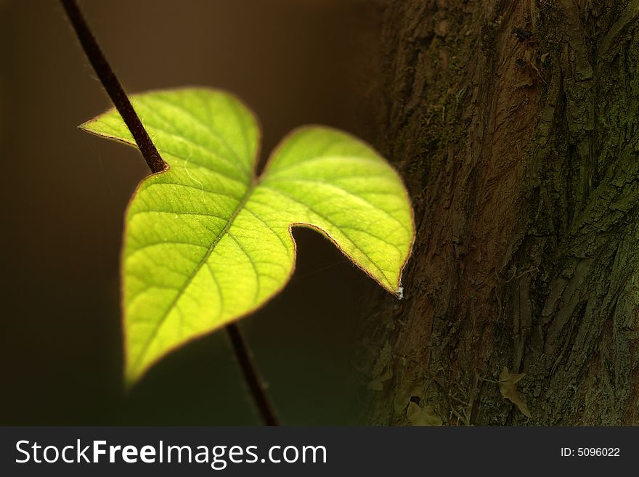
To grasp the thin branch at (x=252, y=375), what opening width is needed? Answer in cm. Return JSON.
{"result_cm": 0.3}

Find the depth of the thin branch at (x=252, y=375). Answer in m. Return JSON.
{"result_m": 0.183}

